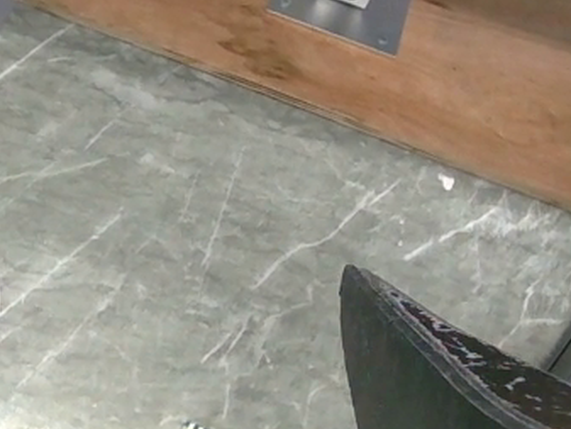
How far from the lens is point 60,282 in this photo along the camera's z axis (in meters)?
0.421

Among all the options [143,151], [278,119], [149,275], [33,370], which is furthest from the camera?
[278,119]

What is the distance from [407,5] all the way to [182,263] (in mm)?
265

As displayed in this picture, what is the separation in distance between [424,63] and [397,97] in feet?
0.127

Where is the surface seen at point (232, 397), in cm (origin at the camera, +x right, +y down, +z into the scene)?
(-3.1, 10.5, 42.2)

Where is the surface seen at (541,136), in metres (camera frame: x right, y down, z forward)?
(0.179, -0.056, 0.542)

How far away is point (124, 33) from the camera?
0.489 metres

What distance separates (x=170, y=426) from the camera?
40.6 centimetres

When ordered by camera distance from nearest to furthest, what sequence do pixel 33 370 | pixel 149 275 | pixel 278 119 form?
1. pixel 33 370
2. pixel 149 275
3. pixel 278 119

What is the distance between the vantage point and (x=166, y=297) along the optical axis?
1.426 feet

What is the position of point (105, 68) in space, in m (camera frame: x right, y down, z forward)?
(-0.123, -0.099, 0.485)

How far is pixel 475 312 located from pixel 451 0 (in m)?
0.242

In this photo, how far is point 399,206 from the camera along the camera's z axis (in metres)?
0.501

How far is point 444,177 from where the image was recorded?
520mm

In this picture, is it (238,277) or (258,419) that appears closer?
(258,419)

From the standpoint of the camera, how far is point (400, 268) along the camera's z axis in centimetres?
48.3

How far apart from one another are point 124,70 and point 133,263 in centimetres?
13.9

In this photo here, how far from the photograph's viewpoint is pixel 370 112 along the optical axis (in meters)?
0.514

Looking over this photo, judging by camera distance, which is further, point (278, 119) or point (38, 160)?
point (278, 119)

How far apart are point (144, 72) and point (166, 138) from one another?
0.053m

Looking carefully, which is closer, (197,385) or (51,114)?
(197,385)

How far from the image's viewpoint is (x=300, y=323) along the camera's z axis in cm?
45.0

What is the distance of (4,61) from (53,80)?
0.036 meters
